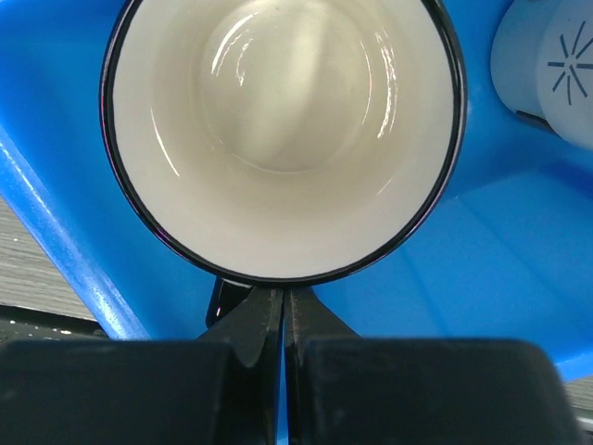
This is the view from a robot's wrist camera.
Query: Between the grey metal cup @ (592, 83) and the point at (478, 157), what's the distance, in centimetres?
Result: 8.3 cm.
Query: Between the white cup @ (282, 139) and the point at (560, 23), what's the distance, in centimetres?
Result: 10.1 cm.
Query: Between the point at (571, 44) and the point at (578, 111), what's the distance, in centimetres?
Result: 2.1 cm.
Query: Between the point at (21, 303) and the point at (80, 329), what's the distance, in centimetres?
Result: 3.7 cm.
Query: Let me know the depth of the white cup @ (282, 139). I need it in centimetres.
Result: 12.8 cm.
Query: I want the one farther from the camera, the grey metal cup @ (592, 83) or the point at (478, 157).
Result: The point at (478, 157).
